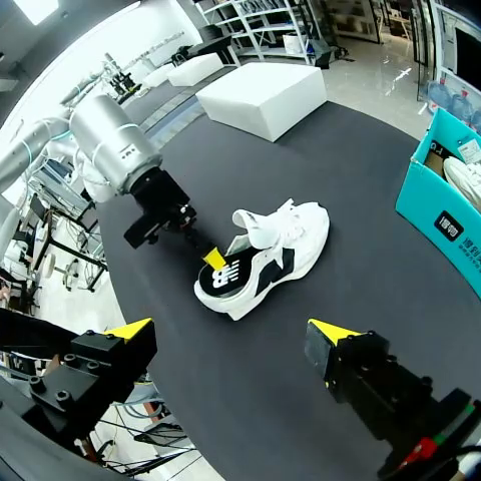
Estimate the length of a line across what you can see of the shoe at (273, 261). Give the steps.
True span ≈ 14.4 cm
Opposite edges: (234, 239), (301, 277)
Span in the image = √((301 − 234)² + (277 − 239)²) = 77 px
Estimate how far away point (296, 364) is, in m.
0.328
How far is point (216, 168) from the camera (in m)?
0.618
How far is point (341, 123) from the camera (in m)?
0.503
